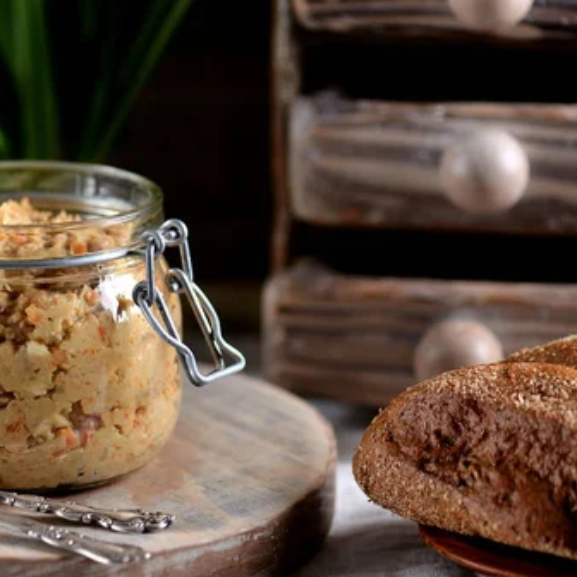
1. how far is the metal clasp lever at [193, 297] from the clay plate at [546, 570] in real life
approx. 6.0 in
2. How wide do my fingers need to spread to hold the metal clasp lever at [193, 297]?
approx. 0.9 in
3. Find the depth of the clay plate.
approx. 24.6 in
